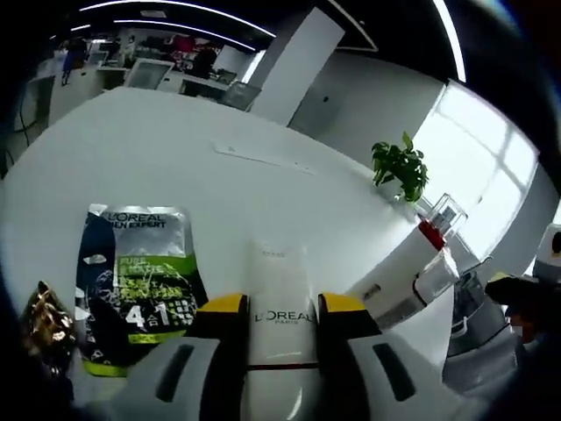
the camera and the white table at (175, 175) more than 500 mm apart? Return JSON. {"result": false}
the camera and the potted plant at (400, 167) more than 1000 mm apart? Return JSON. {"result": false}
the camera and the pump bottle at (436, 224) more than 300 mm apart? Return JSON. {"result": false}
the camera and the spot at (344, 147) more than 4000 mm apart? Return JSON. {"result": false}
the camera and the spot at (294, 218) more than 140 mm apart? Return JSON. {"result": true}
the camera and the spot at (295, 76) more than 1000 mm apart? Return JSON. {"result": true}
